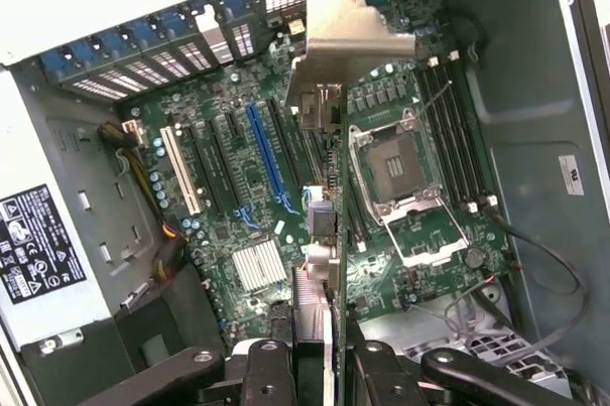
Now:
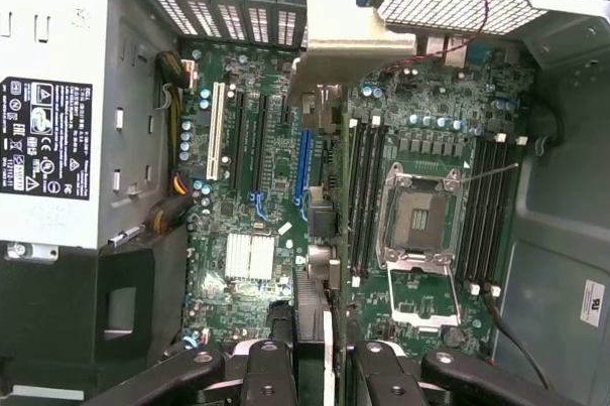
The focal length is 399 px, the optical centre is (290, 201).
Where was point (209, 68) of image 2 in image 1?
[152, 118]
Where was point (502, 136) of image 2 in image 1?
[434, 60]
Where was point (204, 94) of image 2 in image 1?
[157, 143]
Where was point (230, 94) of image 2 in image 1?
[178, 132]
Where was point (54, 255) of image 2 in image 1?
[80, 336]
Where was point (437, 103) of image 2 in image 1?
hidden
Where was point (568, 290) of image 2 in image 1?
[549, 172]
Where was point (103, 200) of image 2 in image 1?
[99, 274]
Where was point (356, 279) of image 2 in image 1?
[361, 244]
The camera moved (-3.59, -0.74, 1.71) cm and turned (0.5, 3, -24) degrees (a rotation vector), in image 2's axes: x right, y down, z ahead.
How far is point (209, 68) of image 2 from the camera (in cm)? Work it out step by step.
In image 1: (152, 118)
Lens distortion: small
Without the rotation = (152, 118) rotated by (-0.5, -3, 24) degrees = (175, 66)
Disparity in x = 175 - 209 = -34 px
Pixels from centre = 175 - 290 = -115 px
Depth = (focal length · move right - pixels from centre · move ahead) / disparity = (399 · (-3.59) - (-115) · 1.71) / (-34) = (-1432.41 - (-196.65)) / (-34) = -1235.76 / (-34) = 36.3 cm
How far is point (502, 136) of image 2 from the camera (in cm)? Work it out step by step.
In image 1: (434, 60)
Lens distortion: small
Without the rotation = (434, 60) rotated by (-0.5, -3, 24) degrees = (454, 131)
Disparity in x = 454 - 502 = -48 px
Pixels from centre = 454 - 290 = 164 px
Depth = (focal length · move right - pixels from centre · move ahead) / disparity = (399 · (-3.59) - 164 · 1.71) / (-48) = (-1432.41 - 280.44) / (-48) = -1712.85 / (-48) = 35.7 cm
